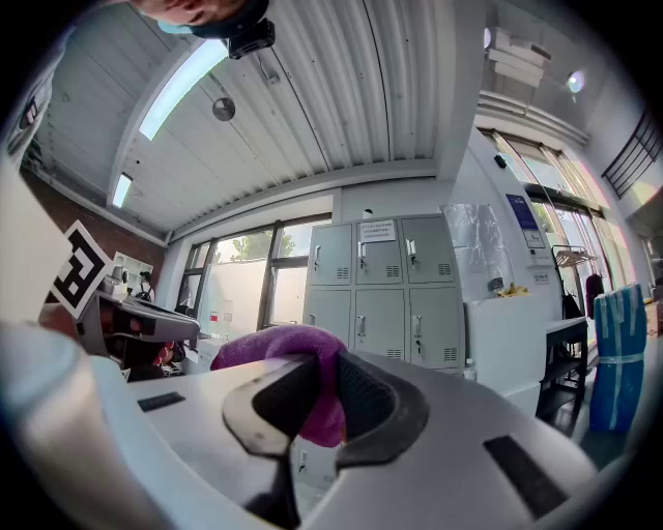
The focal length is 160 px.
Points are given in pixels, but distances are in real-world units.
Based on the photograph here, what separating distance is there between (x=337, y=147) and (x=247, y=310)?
2264mm

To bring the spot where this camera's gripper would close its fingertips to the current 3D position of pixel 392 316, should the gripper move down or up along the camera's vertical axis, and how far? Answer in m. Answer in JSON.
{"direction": "down", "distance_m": 0.191}

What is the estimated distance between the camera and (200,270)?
2.603 meters

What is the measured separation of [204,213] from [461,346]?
384.7 cm

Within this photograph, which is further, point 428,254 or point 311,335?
point 428,254

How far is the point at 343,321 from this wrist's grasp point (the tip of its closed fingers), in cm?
76.3

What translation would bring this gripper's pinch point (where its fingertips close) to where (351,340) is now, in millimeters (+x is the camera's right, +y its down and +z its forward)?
(118, 322, 675)

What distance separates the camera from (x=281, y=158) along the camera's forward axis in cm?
153.9

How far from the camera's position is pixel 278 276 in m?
1.943

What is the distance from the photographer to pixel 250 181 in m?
1.830

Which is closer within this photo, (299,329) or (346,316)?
(299,329)

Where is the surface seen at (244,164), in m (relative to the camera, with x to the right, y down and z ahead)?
(-1.045, -1.284, 1.557)

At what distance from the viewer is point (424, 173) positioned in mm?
1416

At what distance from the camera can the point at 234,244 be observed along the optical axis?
246.5 cm

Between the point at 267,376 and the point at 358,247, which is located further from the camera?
the point at 358,247

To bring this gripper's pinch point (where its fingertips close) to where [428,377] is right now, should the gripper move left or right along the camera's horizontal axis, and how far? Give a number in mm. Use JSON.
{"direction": "right", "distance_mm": 54}

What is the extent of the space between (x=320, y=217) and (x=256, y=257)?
1101mm

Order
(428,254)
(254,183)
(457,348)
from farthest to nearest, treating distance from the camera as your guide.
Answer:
1. (254,183)
2. (428,254)
3. (457,348)

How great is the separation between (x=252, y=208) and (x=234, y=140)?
3.239 feet

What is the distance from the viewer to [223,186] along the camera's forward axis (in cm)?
186.8

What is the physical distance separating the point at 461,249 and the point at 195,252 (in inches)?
178.87

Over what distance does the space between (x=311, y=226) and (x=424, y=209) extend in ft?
4.537

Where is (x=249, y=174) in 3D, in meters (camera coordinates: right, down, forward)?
(-1.059, -1.233, 1.717)

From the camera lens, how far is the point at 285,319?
173.5 cm

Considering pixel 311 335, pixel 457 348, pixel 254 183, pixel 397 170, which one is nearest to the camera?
pixel 311 335

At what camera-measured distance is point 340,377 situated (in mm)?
94

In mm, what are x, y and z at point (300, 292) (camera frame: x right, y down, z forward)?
(-343, 268, 1773)
